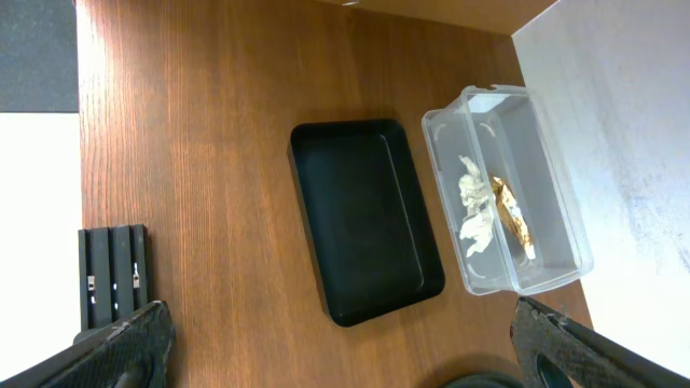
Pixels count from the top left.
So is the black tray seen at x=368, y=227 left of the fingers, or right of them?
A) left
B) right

B)

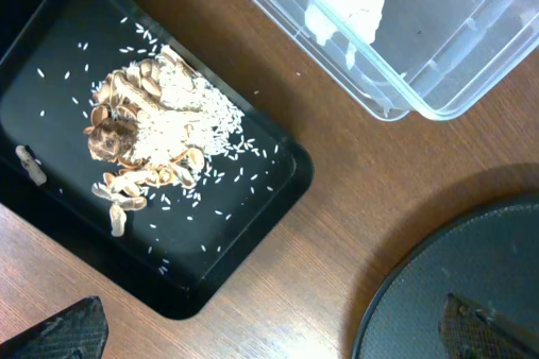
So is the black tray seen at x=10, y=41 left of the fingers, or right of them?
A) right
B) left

B)

